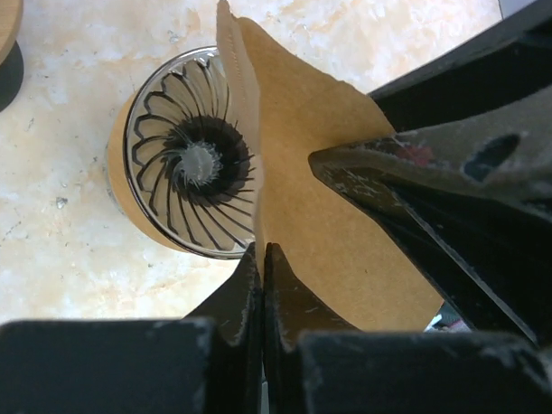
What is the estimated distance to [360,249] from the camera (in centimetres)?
14.9

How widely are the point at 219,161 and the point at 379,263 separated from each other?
15.3 cm

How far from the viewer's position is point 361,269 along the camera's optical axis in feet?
0.492

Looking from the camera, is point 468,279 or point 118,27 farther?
point 118,27

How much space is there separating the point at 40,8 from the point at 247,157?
0.693ft

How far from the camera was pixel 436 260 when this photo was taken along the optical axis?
4.26 inches

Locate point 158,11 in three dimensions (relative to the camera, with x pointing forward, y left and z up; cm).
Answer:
(33.8, 10.4, 17.3)

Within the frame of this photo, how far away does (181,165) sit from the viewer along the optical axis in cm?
25.5

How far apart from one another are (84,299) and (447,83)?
320 mm

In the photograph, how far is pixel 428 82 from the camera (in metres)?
0.103

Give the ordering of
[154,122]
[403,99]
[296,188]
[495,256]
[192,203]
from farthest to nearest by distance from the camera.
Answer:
[192,203], [154,122], [296,188], [403,99], [495,256]

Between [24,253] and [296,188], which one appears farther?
[24,253]

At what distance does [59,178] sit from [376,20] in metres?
0.371

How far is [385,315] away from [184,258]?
0.787 feet

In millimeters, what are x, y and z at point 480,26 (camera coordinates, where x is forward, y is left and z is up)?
(518, -270, 239)

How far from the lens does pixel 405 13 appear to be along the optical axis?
46.2 centimetres

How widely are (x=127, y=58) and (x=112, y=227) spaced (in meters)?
0.145

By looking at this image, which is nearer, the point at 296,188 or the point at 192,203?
the point at 296,188

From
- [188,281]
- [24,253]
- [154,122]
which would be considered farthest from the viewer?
[188,281]

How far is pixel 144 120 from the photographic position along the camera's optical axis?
18.8 centimetres

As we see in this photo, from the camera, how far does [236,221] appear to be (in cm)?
24.3

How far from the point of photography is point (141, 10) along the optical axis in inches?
13.05

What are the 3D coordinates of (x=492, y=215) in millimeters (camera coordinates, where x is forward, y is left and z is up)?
(84, -46, -2)
